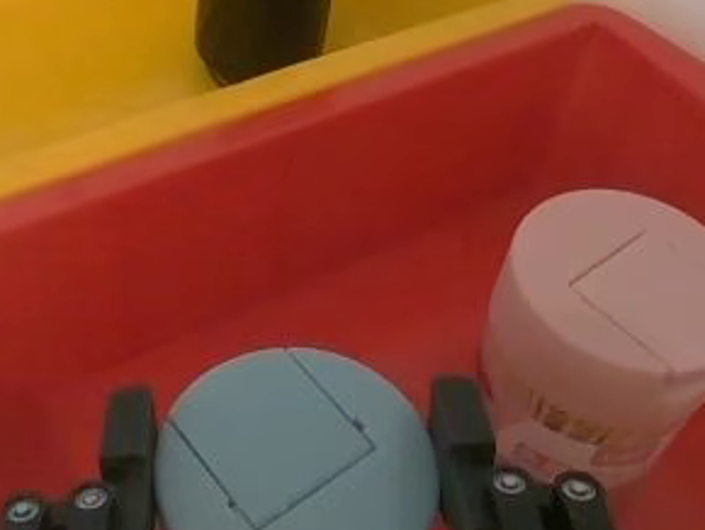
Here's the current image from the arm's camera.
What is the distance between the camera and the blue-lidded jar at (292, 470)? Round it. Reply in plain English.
16 centimetres or so.
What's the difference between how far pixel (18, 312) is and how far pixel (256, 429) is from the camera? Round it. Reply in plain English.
Close to 5 centimetres.
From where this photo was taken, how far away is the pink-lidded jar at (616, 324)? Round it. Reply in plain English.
19 centimetres.
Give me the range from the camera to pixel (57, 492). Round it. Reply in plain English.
The depth is 23 centimetres.
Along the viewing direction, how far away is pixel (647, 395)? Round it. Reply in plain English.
About 19 centimetres from the camera.
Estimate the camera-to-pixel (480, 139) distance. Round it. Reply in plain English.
It's about 28 centimetres away.
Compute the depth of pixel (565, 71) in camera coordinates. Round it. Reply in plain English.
Pixel (565, 71) sits about 29 centimetres away.
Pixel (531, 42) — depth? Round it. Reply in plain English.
About 27 centimetres.
